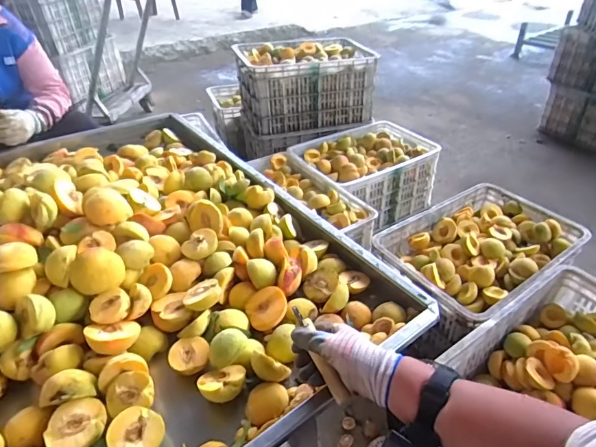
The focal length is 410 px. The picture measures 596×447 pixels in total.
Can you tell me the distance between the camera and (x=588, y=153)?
7.603 ft

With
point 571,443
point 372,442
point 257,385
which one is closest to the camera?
point 571,443

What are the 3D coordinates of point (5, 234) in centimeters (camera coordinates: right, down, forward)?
(-46.4, 1.7, 70.1)

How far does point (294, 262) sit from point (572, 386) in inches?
24.67

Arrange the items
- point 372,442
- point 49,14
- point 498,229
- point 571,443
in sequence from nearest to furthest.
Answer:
point 571,443
point 372,442
point 498,229
point 49,14

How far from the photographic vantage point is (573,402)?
0.766 meters

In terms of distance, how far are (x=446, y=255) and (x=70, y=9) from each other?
6.901 feet

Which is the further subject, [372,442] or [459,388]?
[372,442]

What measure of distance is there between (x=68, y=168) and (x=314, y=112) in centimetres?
98.9

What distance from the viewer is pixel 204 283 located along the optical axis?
704 mm

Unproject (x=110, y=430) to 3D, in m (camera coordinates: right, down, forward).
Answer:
(-0.232, 0.259, 0.535)

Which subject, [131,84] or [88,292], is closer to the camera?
[88,292]

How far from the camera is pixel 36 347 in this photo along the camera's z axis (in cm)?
63.4

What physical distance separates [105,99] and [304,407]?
234.5cm

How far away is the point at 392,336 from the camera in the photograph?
23.80 inches

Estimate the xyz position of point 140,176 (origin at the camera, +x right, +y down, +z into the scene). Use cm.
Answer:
(-35.6, -10.8, 97.6)

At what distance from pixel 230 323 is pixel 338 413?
1.508 feet

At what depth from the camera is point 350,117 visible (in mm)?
1727

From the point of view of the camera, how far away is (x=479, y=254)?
1074mm

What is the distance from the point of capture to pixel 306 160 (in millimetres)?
1513

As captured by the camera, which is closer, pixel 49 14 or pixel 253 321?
pixel 253 321

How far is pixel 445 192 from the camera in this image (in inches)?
77.08

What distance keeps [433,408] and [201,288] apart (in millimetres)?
421
